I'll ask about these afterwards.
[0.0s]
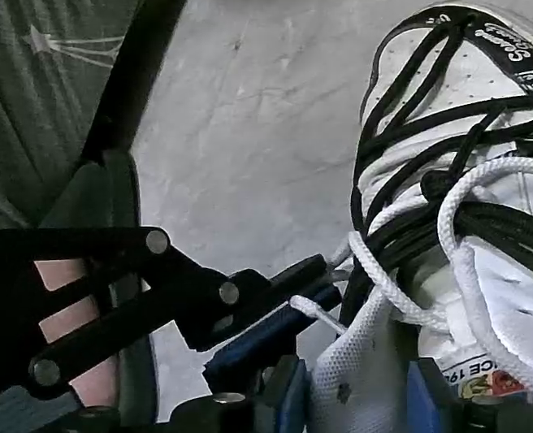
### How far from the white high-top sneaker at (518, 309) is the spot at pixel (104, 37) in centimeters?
47.5 cm

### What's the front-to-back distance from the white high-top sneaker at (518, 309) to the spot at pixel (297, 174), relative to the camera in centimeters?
23.2 cm

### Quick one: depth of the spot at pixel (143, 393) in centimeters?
42.9 cm

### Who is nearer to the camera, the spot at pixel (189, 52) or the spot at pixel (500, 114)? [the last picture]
the spot at pixel (500, 114)

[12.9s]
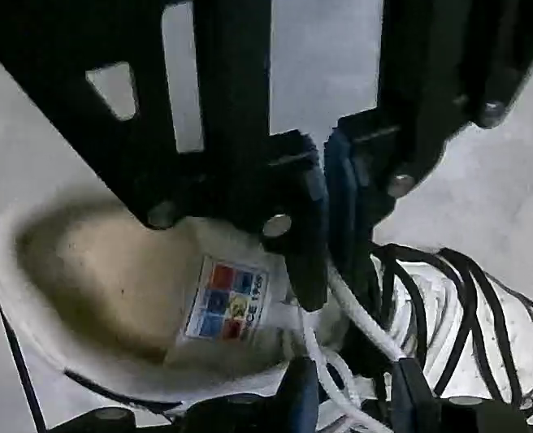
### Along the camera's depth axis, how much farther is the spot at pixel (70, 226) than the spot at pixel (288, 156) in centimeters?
10.0 cm

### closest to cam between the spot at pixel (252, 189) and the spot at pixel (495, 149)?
the spot at pixel (252, 189)

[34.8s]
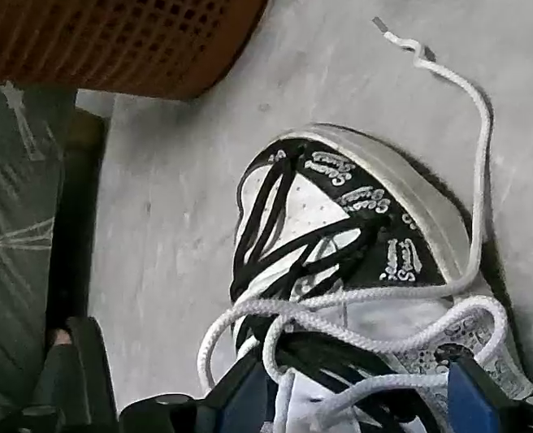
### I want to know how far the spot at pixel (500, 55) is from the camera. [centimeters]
26.4 cm

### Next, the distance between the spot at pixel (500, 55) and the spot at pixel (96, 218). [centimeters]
49.2 cm

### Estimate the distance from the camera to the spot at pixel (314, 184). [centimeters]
27.8 cm

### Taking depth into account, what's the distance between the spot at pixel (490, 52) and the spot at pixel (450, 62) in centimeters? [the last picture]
2.5 cm

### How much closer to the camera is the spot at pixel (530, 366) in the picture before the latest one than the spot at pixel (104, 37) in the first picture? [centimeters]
24.9 cm

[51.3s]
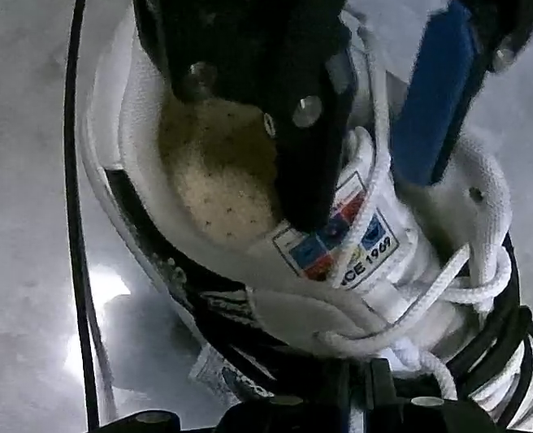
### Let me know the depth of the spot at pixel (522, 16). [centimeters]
11.7 cm

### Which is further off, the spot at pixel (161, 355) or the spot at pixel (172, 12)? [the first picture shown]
the spot at pixel (172, 12)

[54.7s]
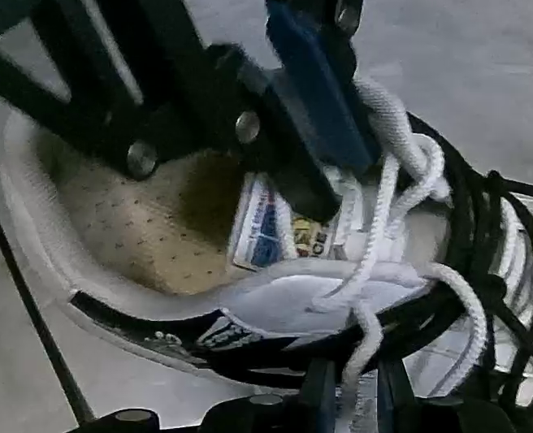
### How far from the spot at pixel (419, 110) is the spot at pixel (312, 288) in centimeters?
17.0 cm

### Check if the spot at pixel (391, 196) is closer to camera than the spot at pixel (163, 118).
no

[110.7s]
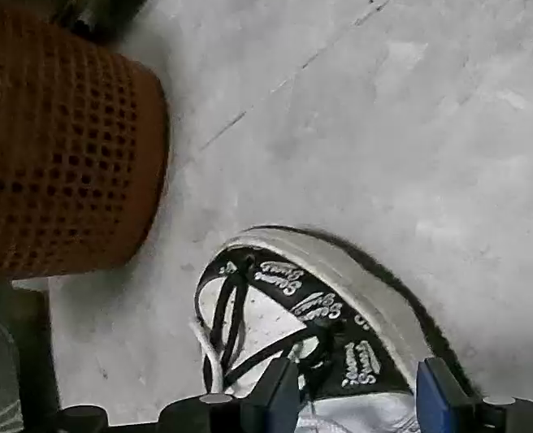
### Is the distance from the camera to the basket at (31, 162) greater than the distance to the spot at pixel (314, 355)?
yes

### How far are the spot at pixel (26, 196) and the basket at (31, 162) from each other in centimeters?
2.3 cm

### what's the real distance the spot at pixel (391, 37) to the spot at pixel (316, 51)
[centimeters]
5.7 cm

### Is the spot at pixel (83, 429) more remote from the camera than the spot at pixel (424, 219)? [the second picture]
no

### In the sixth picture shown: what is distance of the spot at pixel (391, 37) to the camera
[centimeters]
30.5 cm

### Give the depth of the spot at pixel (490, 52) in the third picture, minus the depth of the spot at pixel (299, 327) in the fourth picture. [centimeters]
10.8 cm

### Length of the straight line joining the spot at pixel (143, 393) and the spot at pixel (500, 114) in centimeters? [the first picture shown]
33.4 cm

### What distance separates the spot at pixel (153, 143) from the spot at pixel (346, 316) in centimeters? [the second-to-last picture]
7.4 cm

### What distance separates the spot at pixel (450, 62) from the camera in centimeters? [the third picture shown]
28.9 cm

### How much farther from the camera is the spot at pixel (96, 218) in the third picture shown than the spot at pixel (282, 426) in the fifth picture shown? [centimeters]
54.7 cm

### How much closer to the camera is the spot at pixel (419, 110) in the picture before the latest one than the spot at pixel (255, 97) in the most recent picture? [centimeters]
9.2 cm

